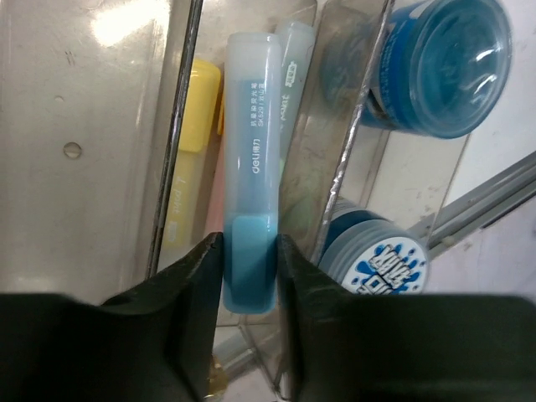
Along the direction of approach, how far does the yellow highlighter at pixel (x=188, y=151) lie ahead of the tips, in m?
0.046 m
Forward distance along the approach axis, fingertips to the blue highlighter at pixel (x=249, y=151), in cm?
1.9 cm
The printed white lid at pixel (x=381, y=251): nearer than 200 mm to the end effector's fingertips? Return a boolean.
True
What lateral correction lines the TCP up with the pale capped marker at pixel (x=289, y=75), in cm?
Right 2.0 cm
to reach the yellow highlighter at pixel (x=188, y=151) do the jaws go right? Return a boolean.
False
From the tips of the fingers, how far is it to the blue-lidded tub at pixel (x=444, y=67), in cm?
11.6 cm
